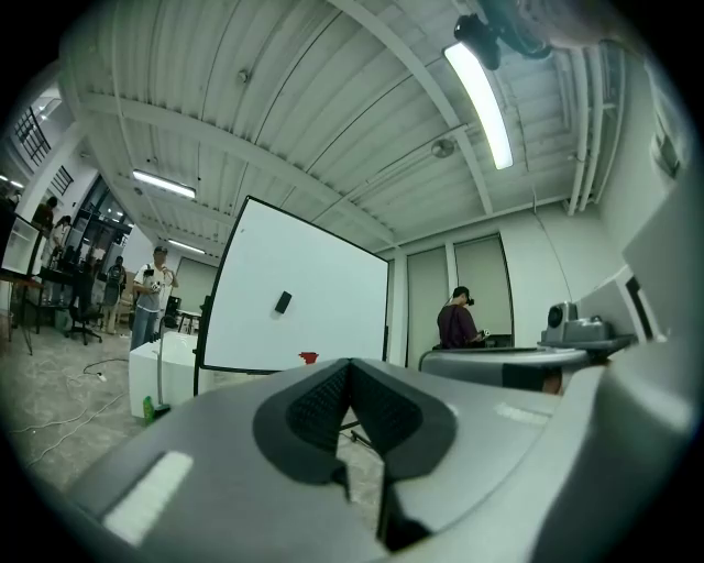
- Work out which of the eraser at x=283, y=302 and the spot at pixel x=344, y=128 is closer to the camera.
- Going with the eraser at x=283, y=302.
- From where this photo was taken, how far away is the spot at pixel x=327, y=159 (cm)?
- Roughly 157.6 centimetres from the viewpoint.
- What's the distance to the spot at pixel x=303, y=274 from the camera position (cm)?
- About 87.2 centimetres from the camera.
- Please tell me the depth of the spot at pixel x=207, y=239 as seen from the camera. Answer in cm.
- 331.6 centimetres.
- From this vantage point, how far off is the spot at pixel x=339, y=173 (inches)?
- 68.4 inches, roughly.
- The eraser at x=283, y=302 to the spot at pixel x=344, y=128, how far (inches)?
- Just about 63.1 inches.
